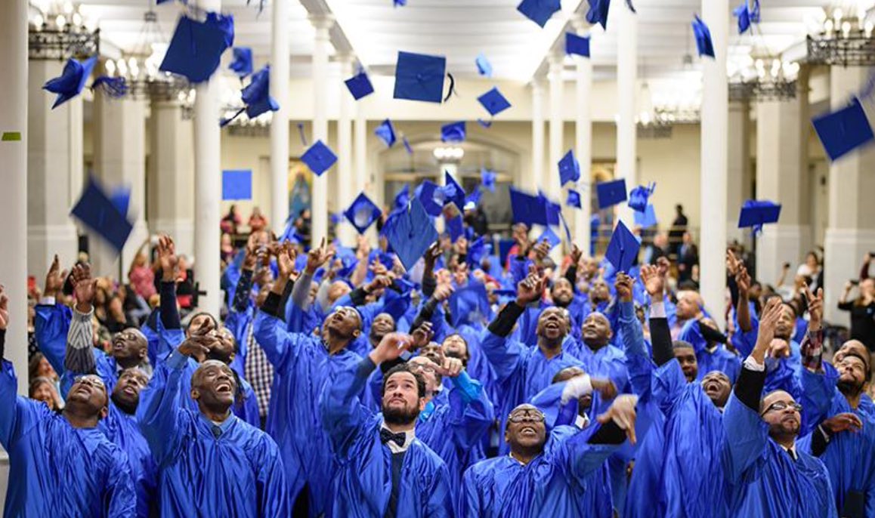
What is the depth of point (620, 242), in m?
10.461
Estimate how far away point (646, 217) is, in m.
16.891
